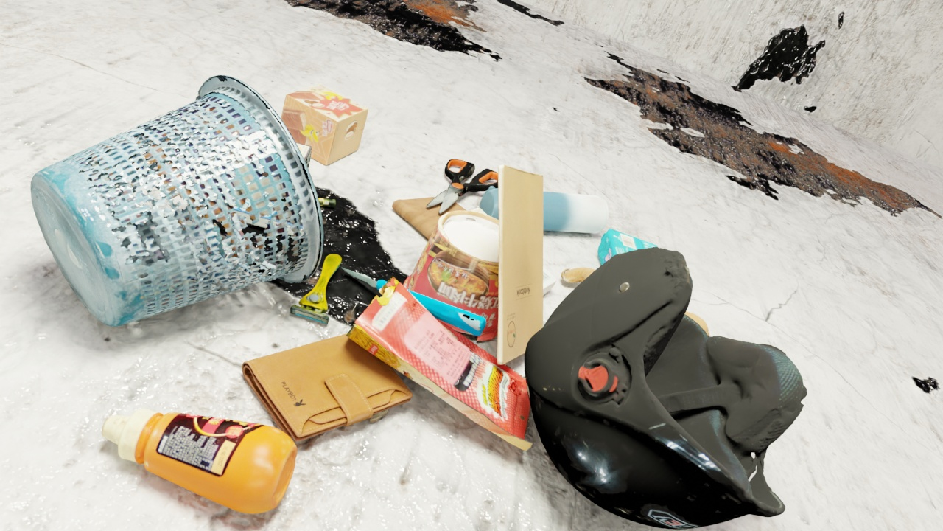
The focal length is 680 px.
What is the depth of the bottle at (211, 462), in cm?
53.0
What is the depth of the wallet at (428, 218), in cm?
99.1
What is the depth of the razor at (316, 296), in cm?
77.9
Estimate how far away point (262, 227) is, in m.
0.837
